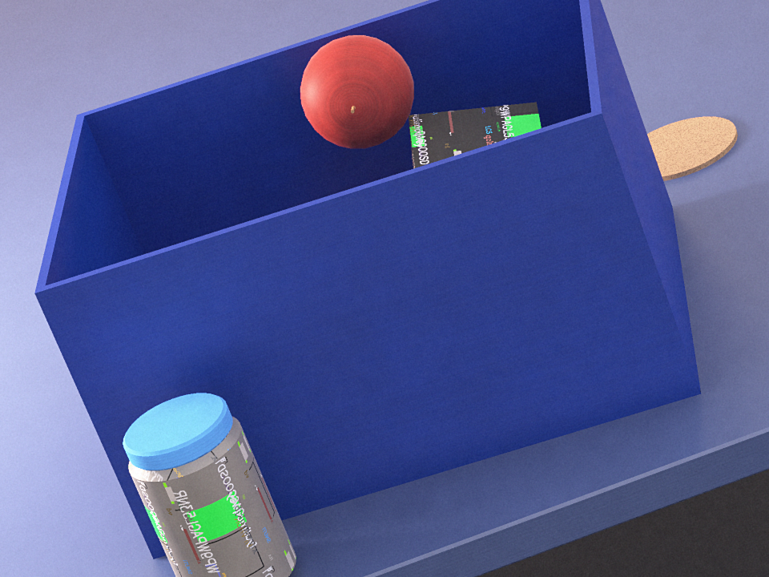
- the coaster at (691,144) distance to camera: 9 ft
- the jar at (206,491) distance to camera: 7 ft
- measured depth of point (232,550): 7 ft
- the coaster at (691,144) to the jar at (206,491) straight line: 2 ft
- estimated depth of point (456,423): 8 ft
